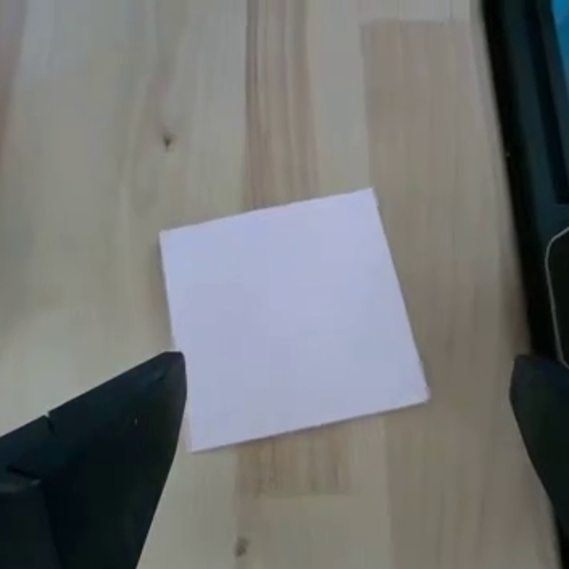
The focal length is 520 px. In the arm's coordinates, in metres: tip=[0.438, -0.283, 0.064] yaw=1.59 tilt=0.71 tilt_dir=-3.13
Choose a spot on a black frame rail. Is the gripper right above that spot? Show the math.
Black frame rail: pixel (529, 145)
Where the gripper would land: (332, 422)
Error right in the image ≈ 0.076 m
Error up in the image ≈ 0.100 m
Image right, in the arm's axes = (cos(yaw), sin(yaw)) = (cos(1.59), sin(1.59)) = (-0.019, 1.000)
Image up, in the arm's axes = (-sin(yaw), cos(yaw)) = (-1.000, -0.019)
Move = error right × image right + error up × image up = 0.076 × (-0.019, 1.000) + 0.100 × (-1.000, -0.019) = (-0.101, 0.074) m
Goal = tip + move = (0.438, -0.283) + (-0.101, 0.074) = (0.337, -0.209) m
Distance to move = √((-0.101)² + 0.074²) = 0.125 m
Lined up (within 0.02 m)? 0.125 ≥ 0.02, so no
